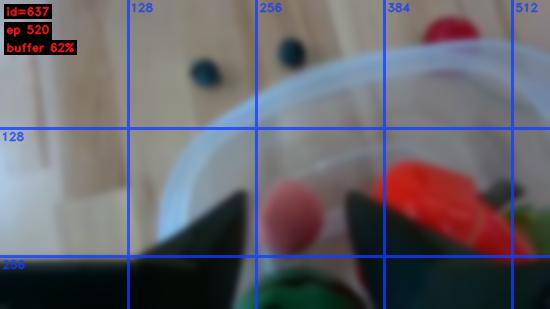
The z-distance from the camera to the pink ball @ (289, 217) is 5.0 in.
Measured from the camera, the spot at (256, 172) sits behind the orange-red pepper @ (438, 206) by 2.4 in.
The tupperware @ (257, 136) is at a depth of 5.7 in.
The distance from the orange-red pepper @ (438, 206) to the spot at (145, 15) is 7.0 in.
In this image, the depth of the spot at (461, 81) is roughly 5.6 in.
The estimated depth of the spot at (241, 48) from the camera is 6.0 in.
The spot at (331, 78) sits 5.7 in from the camera.
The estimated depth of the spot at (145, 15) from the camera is 6.3 in.
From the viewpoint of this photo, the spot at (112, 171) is 6.0 in away.
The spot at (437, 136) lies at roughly 5.6 in from the camera.
